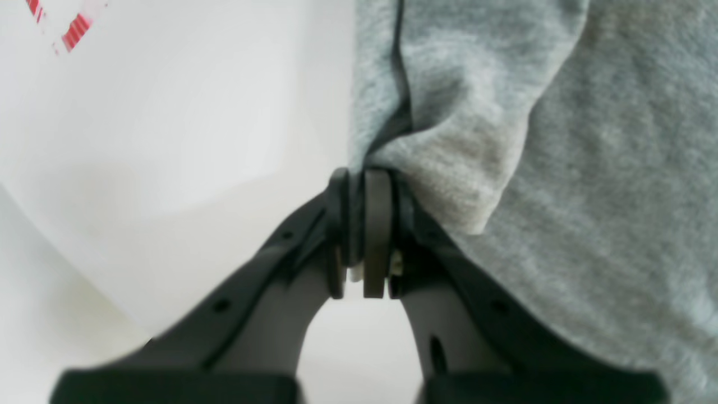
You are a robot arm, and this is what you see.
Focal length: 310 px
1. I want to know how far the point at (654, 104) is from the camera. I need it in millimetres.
99 mm
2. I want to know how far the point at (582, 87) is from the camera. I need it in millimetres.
105 mm
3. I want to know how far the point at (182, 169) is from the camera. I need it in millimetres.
179 mm
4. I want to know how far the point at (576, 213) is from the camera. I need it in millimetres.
126 mm
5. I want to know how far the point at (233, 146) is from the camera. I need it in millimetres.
158 mm
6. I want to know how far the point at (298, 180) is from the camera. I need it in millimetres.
157 mm
